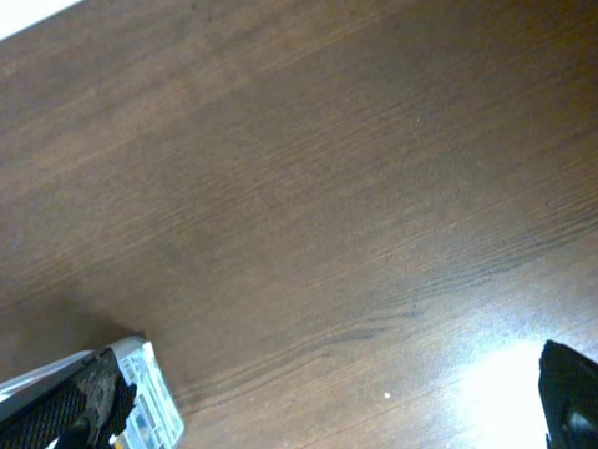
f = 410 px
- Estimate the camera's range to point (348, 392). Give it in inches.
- 15.4 in
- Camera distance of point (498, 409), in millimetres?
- 383 mm
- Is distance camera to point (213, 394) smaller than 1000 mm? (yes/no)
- yes
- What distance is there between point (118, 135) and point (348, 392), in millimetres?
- 338 mm
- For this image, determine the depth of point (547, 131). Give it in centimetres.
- 37.9 cm
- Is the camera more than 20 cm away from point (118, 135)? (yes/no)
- yes
